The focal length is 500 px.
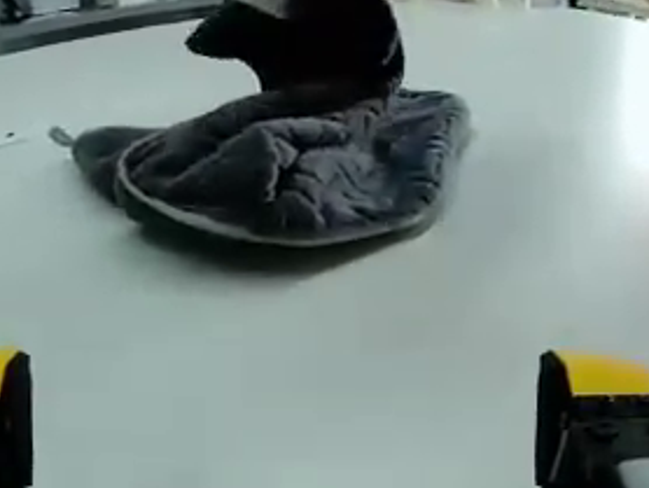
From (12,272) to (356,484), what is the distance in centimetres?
21.4

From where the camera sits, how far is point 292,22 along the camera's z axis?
33.0 cm

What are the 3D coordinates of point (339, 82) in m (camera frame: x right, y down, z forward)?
(0.011, -0.116, 0.342)

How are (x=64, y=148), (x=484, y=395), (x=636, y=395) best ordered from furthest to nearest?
(x=64, y=148), (x=484, y=395), (x=636, y=395)

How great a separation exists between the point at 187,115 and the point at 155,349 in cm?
32.1

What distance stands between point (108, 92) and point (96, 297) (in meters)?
0.412

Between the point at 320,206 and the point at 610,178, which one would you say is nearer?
the point at 320,206

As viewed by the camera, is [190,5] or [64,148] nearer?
[64,148]

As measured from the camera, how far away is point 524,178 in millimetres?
350

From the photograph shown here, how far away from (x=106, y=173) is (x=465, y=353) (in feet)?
0.842

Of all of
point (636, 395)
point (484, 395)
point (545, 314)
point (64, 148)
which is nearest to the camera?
point (636, 395)

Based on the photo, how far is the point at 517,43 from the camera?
2.733 feet

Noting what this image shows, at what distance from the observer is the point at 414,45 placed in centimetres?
78.9

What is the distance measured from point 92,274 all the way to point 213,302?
7.3cm

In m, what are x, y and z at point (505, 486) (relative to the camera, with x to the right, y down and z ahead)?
(0.062, 0.088, 0.149)

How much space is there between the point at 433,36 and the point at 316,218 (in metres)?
0.769

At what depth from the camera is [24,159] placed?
37.2cm

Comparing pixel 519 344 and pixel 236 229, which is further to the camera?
pixel 236 229

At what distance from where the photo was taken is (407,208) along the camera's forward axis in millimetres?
281

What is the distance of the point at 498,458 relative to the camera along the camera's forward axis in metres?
0.160

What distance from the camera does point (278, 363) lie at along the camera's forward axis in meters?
0.204

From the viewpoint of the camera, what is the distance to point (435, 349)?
0.689ft

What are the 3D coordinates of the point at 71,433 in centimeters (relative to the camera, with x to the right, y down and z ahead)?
(-9.4, 7.8, 16.3)
